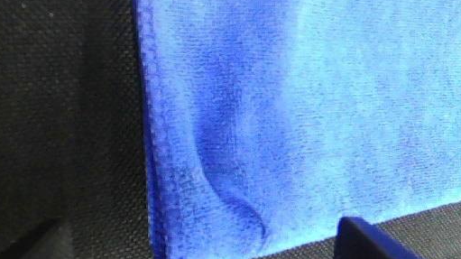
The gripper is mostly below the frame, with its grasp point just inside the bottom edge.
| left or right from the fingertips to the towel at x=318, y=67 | Right. |
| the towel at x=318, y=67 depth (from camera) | 166 mm. |
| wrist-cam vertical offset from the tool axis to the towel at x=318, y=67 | 36 mm up. |
